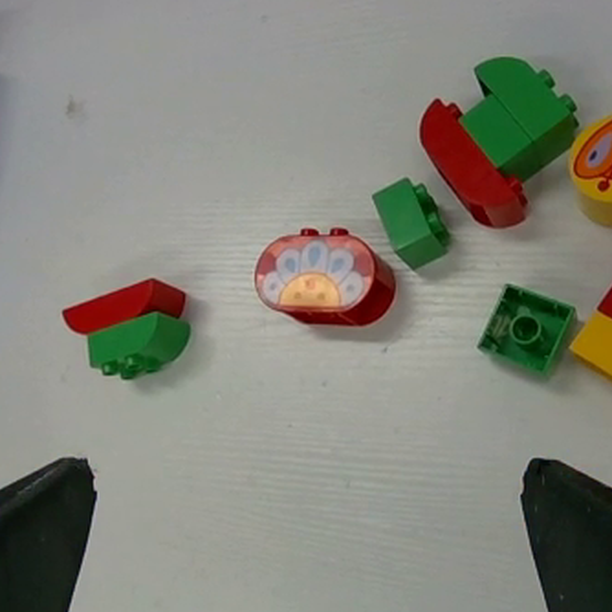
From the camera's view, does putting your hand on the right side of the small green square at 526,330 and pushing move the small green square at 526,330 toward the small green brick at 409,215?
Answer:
yes
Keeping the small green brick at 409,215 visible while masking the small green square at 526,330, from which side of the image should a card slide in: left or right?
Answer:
right
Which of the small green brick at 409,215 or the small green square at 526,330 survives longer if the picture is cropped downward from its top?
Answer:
the small green square
